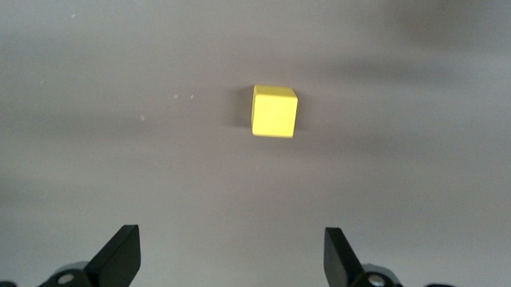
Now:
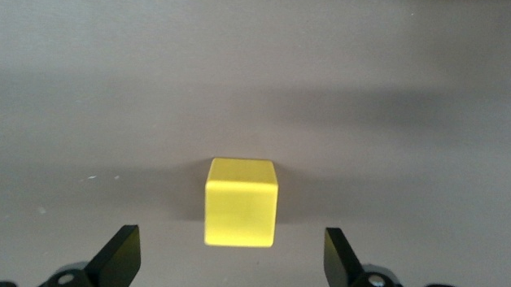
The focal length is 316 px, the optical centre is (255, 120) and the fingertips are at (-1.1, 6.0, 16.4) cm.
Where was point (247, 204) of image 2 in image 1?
[279, 110]
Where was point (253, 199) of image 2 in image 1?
[282, 106]
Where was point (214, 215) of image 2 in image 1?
[258, 115]
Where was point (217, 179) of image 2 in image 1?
[261, 93]
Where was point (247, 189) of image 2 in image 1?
[279, 100]
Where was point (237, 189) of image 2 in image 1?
[273, 100]
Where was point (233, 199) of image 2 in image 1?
[270, 106]
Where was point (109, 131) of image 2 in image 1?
[188, 65]
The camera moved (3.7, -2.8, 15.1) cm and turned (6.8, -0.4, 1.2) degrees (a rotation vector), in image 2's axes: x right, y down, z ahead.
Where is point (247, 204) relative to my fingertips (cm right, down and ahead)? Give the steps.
Same point in image 1: (279, 110)
Lens distortion: small
With the camera's turn undone = (279, 110) rotated by (-6.8, 0.4, -1.2) degrees = (281, 147)
Disparity in y = 147 - 204 = -57 px
Pixels from centre = 147 - 120 = 27 px
Depth = (focal length * move down - pixels from centre * move ahead) / disparity = (316 * (-2.8) - 27 * 15.1) / (-57) = (-884.8 - 407.7) / (-57) = -1292.5 / (-57) = 22.7 cm
Right of the camera = (x - centre x) * depth / focal length = (247 - 255) * 22.7 / 316 = -0.6 cm
Down from the camera = (y - centre y) * depth / focal length = (204 - 120) * 22.7 / 316 = 6.0 cm
Offset = (right, down, depth) - fingertips = (-0.6, 6.0, 22.7) - (-1.1, 6.0, 16.4) = (0.5, 0.0, 6.3) cm
Between the fingers? no
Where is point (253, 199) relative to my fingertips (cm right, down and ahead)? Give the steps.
Same point in image 1: (282, 106)
Lens distortion: small
With the camera's turn undone = (282, 106) rotated by (-6.8, 0.4, -1.2) degrees = (284, 143)
Disparity in y = 143 - 199 = -56 px
Pixels from centre = 143 - 120 = 23 px
Depth = (focal length * move down - pixels from centre * move ahead) / disparity = (316 * (-2.8) - 23 * 15.1) / (-56) = (-884.8 - 347.3) / (-56) = -1232.1 / (-56) = 22.0 cm
Right of the camera = (x - centre x) * depth / focal length = (253 - 255) * 22.0 / 316 = -0.1 cm
Down from the camera = (y - centre y) * depth / focal length = (199 - 120) * 22.0 / 316 = 5.5 cm
Offset = (right, down, depth) - fingertips = (-0.1, 5.5, 22.0) - (-1.1, 6.0, 16.4) = (1.0, -0.5, 5.6) cm
Between the fingers? no
